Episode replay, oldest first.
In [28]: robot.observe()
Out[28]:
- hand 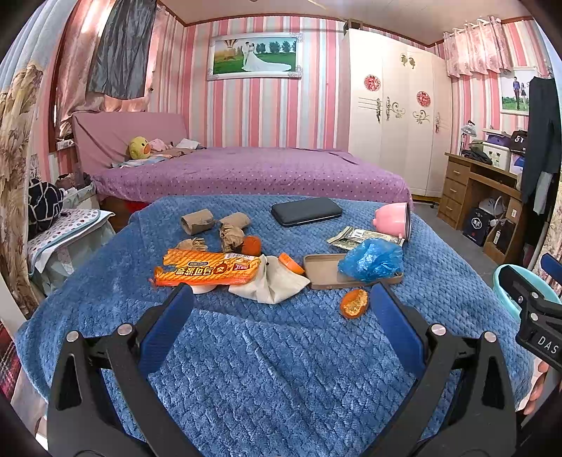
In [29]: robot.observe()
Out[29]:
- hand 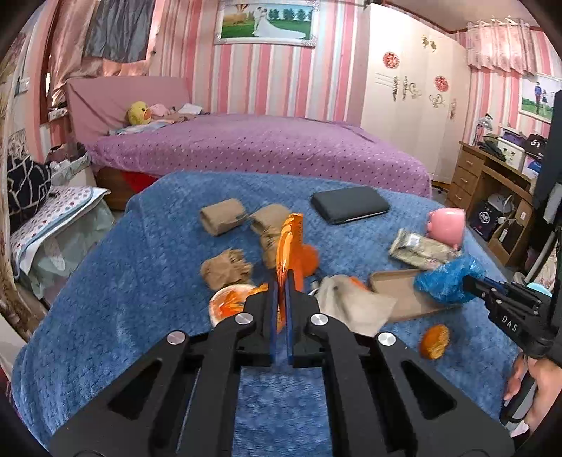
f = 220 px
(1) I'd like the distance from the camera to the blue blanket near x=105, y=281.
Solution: 19 centimeters.
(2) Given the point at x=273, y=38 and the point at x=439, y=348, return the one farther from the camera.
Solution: The point at x=273, y=38.
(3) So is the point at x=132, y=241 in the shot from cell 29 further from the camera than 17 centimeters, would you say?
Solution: Yes.
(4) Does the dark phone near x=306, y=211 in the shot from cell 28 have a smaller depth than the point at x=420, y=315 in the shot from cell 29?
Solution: No.
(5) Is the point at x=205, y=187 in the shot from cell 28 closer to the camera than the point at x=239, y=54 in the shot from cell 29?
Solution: Yes.
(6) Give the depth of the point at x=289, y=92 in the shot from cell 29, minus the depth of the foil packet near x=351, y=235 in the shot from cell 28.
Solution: 204 centimeters.
